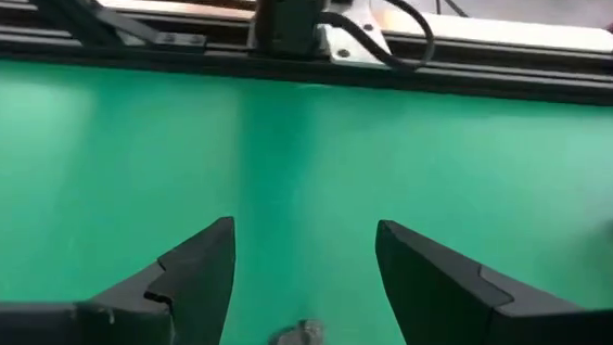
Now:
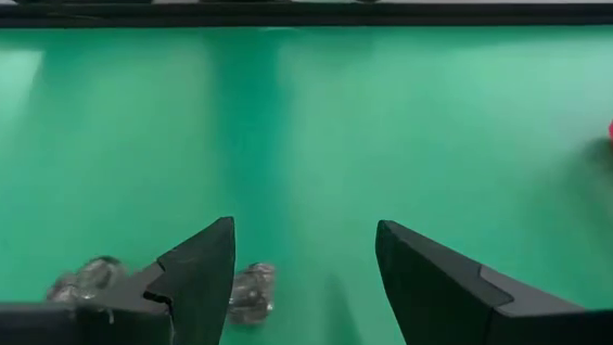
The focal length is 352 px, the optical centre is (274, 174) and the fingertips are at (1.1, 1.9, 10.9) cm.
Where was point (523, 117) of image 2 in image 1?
[546, 190]
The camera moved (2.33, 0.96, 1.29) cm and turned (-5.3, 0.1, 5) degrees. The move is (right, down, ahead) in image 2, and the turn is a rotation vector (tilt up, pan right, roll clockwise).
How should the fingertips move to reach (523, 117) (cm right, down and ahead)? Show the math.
Same point in image 1: (546, 190)
Lens distortion: small
Without the rotation = (546, 190) rotated by (5.3, -0.1, -5) degrees = (545, 134)
Shift in x = 545 − 523 = 22 px
Pixels from centre = 545 − 274 = 271 px
Depth = (focal length × move right − pixels from centre × move ahead) / shift = (352 × 2.33 − 271 × 1.29) / 22 = (820.16 − 349.59) / 22 = 470.57 / 22 = 21.4 cm
Right of the camera ≈ 15.3 cm
Down from the camera ≈ -3.5 cm
From the fingertips = (right, down, depth) − fingertips = (15.3, -3.5, 21.4) − (1.1, 1.9, 10.9) = (14.2, -5.4, 10.5) cm
Would the fingertips close on that exact spot? no
